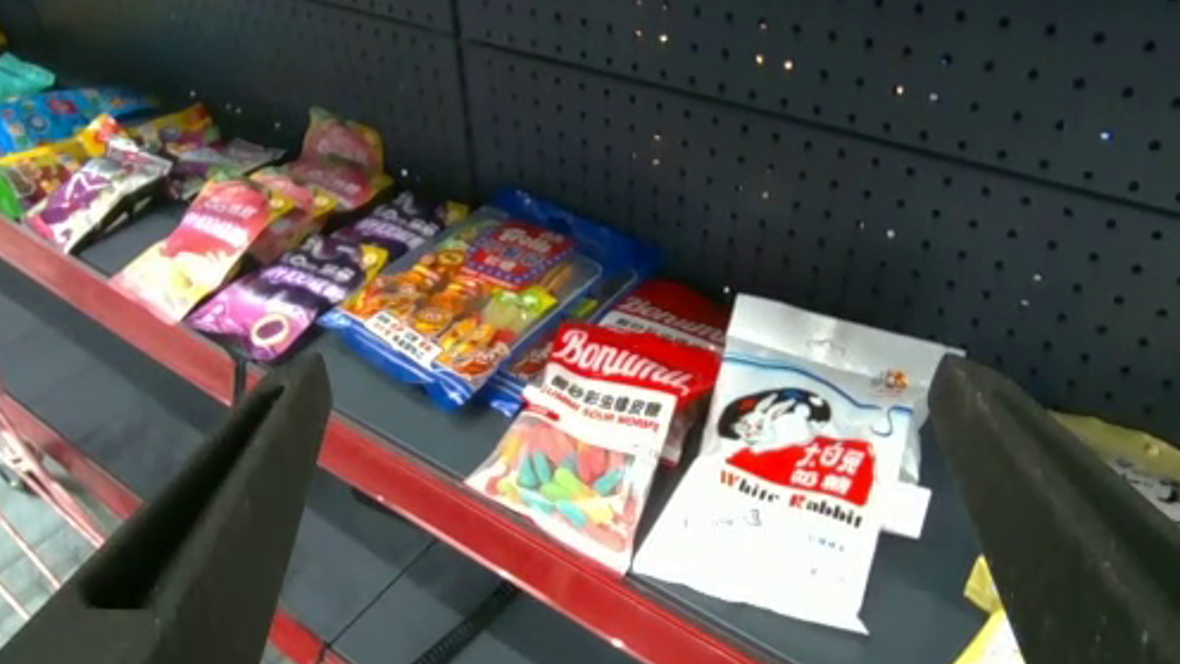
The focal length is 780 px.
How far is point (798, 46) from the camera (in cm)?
52.8
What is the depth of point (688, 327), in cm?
63.3
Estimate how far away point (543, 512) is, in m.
0.514
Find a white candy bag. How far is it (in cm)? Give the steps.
Position in the image: (793, 491)
Opposite edges: (706, 433), (924, 501)
Size in the image = sqrt((924 - 706)^2 + (501 - 433)^2) = 228 px
True size: about 14.1 cm
Distance = focal length * true size / size in the image = 780 * 14.1 / 228 = 48.2 cm
